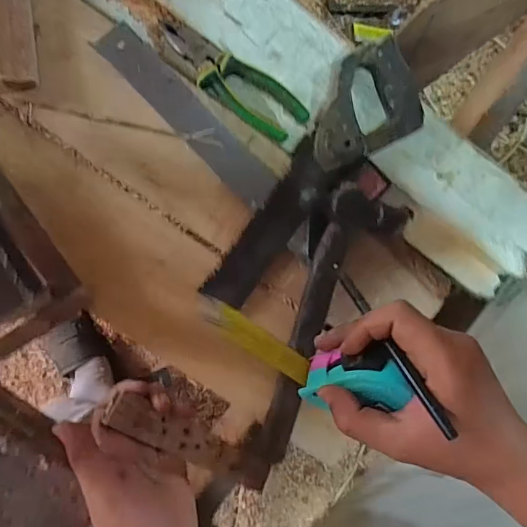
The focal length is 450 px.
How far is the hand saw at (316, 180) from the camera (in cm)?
45.1
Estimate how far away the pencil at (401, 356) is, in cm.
29.3
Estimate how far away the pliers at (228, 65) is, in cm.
44.5
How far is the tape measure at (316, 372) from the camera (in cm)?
32.3
